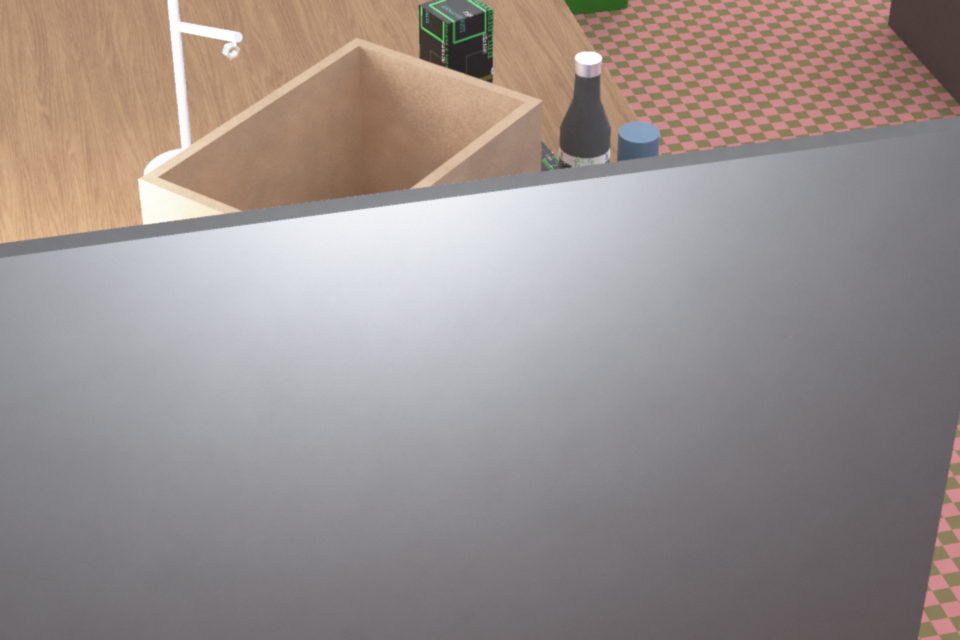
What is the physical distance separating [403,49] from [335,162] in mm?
456

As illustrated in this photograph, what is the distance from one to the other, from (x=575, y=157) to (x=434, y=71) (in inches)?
7.70

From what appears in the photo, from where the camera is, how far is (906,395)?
5.994ft

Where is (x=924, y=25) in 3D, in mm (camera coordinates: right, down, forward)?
(953, -631, 4330)

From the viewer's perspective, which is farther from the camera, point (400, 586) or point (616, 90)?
point (616, 90)

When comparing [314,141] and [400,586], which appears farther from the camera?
[314,141]

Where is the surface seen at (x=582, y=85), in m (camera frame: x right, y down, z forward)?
(0.118, -0.269, 2.320)

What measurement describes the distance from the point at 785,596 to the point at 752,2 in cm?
286.0

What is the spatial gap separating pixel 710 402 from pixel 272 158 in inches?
28.49

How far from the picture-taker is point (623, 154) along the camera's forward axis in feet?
8.198

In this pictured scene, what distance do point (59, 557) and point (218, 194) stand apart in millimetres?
637

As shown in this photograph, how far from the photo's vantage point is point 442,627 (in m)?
1.848

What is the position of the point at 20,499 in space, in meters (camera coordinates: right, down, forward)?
(-0.374, 0.146, 1.642)

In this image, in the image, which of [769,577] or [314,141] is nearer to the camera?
[769,577]

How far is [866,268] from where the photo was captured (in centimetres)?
172.8

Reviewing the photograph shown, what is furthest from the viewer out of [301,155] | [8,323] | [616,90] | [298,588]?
[616,90]

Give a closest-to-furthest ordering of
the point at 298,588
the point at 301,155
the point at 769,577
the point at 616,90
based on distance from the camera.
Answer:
the point at 298,588 → the point at 769,577 → the point at 301,155 → the point at 616,90

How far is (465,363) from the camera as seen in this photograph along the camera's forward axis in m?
1.677

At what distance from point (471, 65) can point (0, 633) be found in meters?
1.062

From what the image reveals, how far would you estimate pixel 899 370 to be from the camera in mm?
1807

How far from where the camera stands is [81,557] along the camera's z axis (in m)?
1.693

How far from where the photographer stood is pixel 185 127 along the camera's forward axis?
8.147ft

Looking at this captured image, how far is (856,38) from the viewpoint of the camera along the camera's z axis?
14.655 ft
